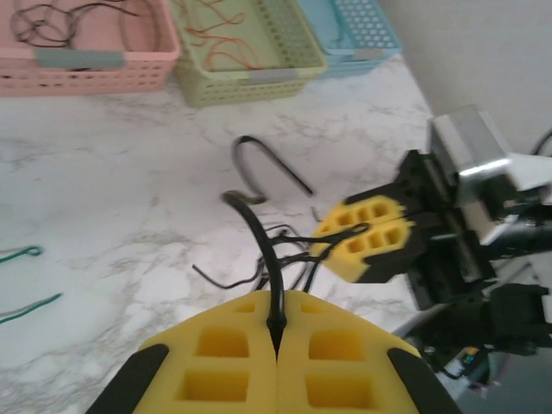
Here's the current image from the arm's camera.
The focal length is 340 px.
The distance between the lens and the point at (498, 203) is six inches.
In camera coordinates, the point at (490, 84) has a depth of twenty-eight inches.
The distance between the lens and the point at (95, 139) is fifteen inches.
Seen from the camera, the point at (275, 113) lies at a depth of twenty-one inches.
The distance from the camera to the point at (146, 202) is fifteen inches.
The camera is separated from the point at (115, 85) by sixteen inches.
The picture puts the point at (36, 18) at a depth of sixteen inches.
